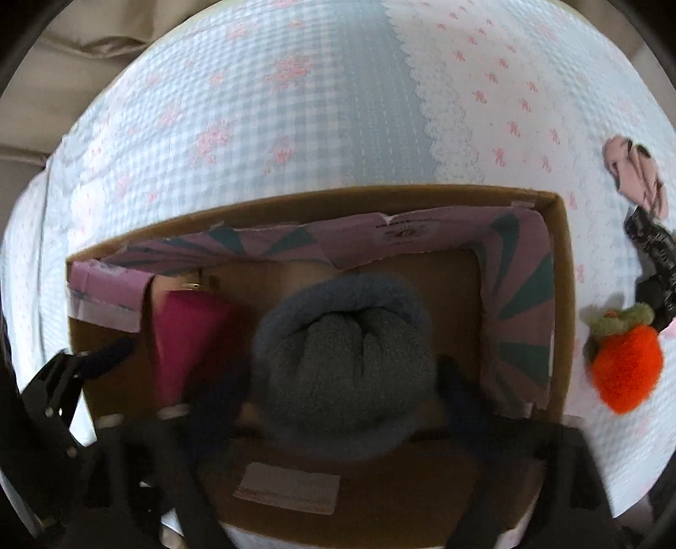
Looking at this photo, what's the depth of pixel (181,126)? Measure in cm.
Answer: Depth: 21.3 cm.
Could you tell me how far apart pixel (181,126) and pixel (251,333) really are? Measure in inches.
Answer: Best guess: 9.7 in.
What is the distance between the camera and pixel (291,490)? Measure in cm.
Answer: I'd say 12.6 cm.
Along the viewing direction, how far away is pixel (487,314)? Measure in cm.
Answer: Roughly 14.6 cm from the viewpoint.
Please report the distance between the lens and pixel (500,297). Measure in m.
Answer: It's roughly 0.126 m from the lens.
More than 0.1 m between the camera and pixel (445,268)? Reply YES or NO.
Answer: YES
